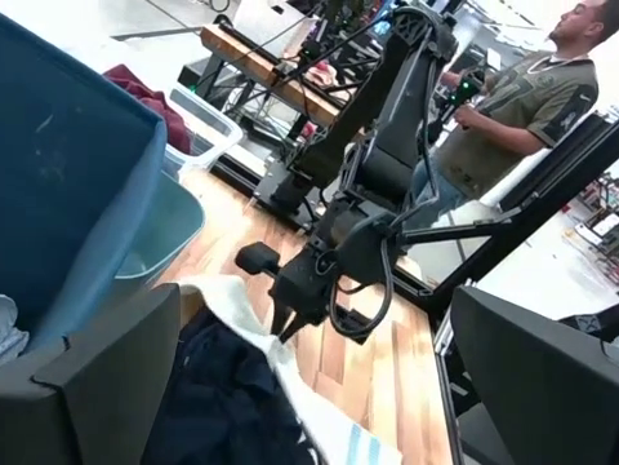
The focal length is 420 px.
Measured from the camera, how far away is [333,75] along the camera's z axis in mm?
2401

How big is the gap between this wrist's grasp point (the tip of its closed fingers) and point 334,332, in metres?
0.600

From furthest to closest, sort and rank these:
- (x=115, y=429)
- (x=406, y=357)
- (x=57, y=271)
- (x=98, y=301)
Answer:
(x=406, y=357)
(x=57, y=271)
(x=98, y=301)
(x=115, y=429)

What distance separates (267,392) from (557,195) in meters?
0.646

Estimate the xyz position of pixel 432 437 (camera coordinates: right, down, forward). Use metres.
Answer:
(0.185, 0.309, 0.639)

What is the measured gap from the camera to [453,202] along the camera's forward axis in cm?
250.9

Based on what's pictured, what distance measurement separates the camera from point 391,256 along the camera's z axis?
0.445 m

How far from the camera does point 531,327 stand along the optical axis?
8.2 cm

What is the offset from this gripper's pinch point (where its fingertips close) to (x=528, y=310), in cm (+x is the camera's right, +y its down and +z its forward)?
(4.4, -0.4, -2.0)

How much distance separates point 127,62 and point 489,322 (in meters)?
0.694

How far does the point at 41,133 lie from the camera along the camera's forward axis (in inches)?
10.64

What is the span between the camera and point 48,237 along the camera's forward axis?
299 millimetres

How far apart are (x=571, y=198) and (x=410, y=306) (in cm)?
36.5

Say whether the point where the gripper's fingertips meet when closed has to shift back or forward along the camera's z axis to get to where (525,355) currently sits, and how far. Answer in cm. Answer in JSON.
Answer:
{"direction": "back", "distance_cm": 2.9}

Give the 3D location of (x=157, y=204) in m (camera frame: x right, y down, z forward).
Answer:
(-0.187, -0.034, 0.501)

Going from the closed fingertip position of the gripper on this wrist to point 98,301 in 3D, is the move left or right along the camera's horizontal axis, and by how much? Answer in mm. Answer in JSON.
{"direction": "left", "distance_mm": 80}

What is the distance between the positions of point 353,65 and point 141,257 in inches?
91.47

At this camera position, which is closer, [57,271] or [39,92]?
[39,92]

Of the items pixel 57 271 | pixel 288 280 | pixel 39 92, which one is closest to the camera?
pixel 39 92

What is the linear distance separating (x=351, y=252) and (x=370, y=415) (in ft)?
0.948

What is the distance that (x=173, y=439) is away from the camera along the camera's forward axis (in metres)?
0.363

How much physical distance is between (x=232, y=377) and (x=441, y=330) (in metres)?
0.581

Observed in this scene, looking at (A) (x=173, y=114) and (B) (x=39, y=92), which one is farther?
(A) (x=173, y=114)

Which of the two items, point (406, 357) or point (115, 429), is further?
point (406, 357)

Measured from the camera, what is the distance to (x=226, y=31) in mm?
2108

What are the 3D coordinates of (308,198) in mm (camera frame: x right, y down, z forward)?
(-3, -72, 887)

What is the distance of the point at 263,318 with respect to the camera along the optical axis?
1.977 feet
